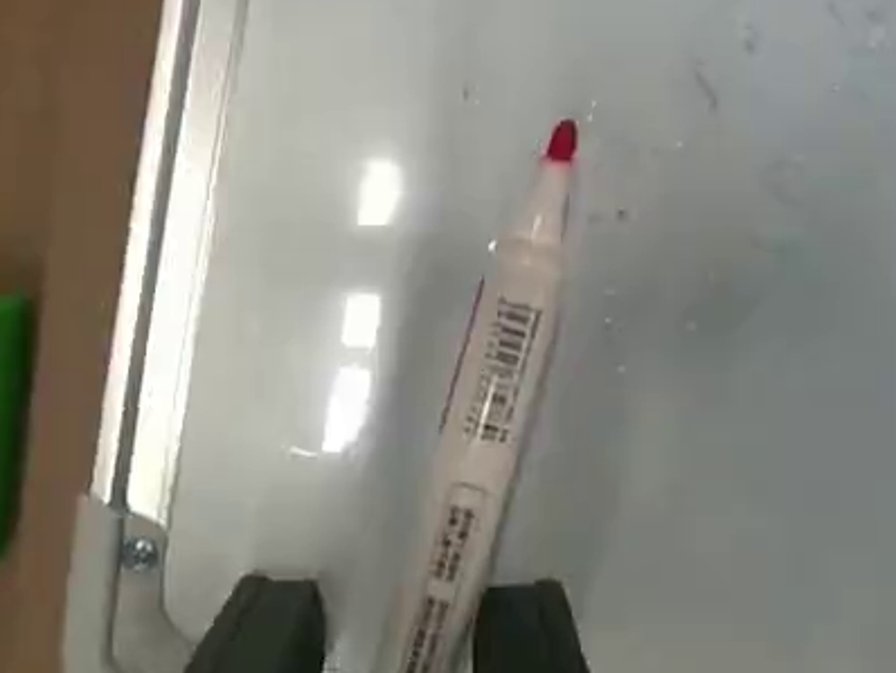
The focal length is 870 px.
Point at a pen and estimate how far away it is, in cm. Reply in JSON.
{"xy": [489, 363], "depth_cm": 15.6}
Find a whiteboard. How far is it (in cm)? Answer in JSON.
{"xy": [809, 246], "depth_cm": 16.1}
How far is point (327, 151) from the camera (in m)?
0.16
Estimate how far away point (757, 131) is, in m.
0.16
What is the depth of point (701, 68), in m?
0.16
